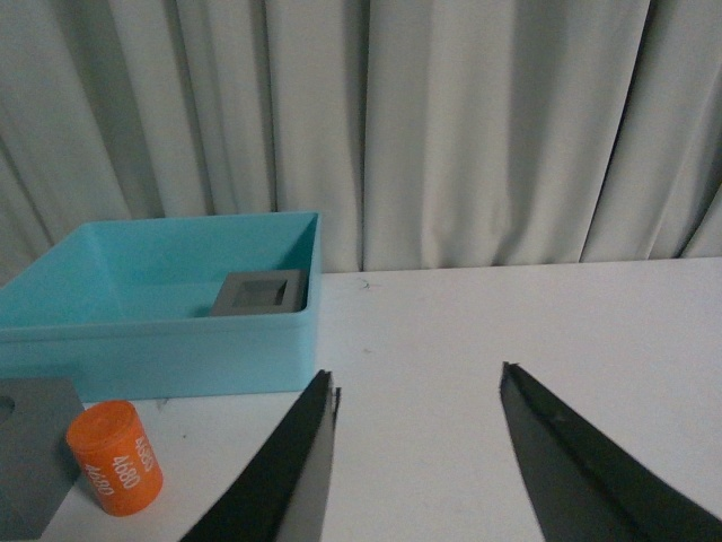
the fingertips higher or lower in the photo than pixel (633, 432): Higher
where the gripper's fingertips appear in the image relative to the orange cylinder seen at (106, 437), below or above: Above
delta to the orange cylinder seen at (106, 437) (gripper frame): Left by 186 millimetres, down by 183 millimetres and forward by 136 millimetres
